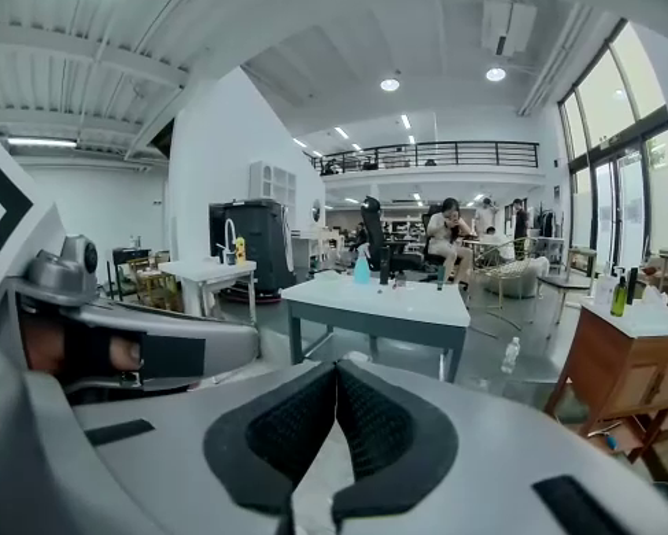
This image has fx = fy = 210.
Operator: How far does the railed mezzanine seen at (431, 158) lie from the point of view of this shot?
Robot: 550.2 centimeters
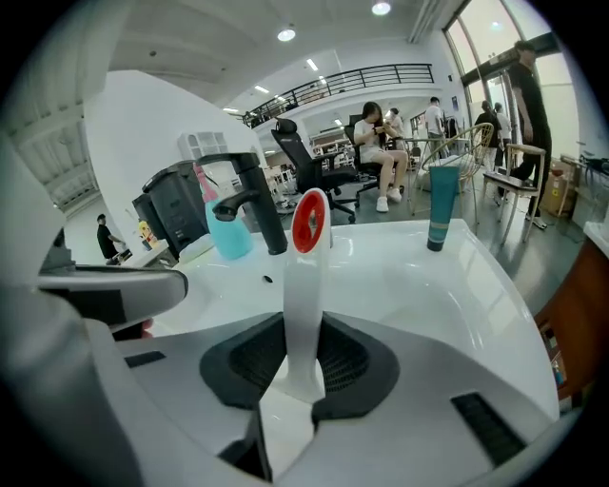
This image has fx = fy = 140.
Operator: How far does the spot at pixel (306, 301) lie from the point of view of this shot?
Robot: 8.5 centimeters
